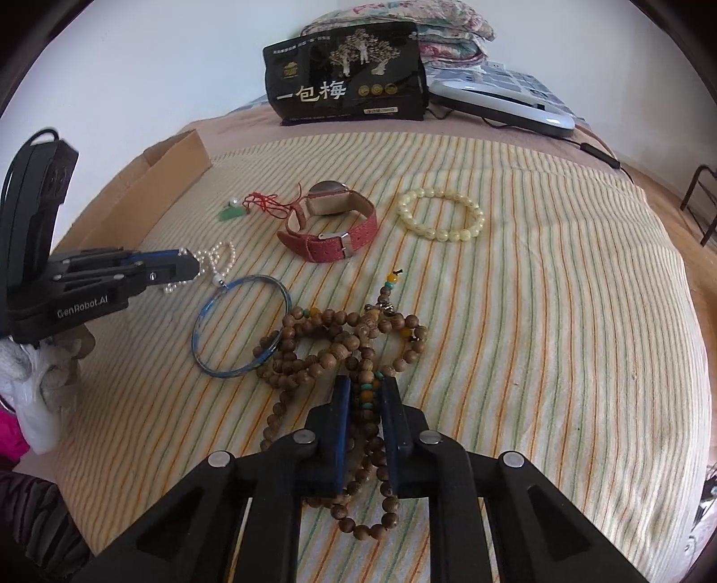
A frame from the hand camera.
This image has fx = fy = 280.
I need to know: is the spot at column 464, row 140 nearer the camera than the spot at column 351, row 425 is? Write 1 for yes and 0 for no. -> 0
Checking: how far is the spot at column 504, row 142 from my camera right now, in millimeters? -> ~244 millimetres
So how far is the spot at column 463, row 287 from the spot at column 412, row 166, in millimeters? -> ~136 millimetres
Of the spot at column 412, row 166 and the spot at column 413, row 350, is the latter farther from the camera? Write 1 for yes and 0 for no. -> 0
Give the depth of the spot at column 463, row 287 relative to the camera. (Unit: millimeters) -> ~143 millimetres
